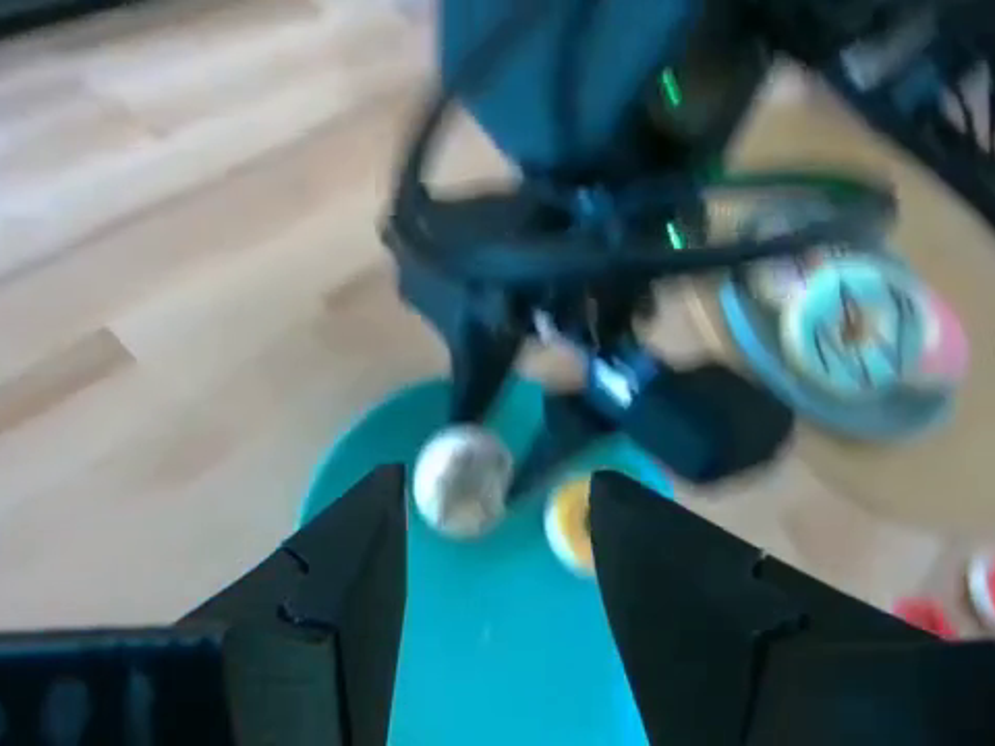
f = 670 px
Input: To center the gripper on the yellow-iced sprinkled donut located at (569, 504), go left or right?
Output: Right
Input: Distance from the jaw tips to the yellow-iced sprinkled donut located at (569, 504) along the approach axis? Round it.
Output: 19 cm
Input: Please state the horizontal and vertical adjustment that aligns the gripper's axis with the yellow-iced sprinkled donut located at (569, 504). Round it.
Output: Right by 5 cm, down by 12 cm
